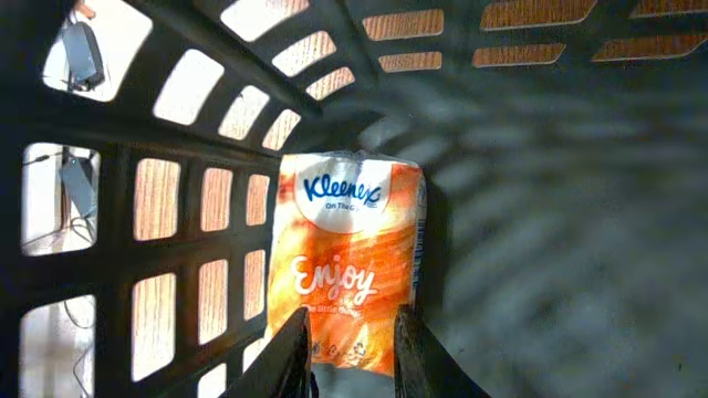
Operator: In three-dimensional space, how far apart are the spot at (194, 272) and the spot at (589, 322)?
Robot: They're about 0.140 m apart.
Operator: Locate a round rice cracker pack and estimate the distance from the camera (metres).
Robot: I can't find the round rice cracker pack in this picture.
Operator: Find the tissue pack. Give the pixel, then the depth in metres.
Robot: (349, 243), 0.121 m
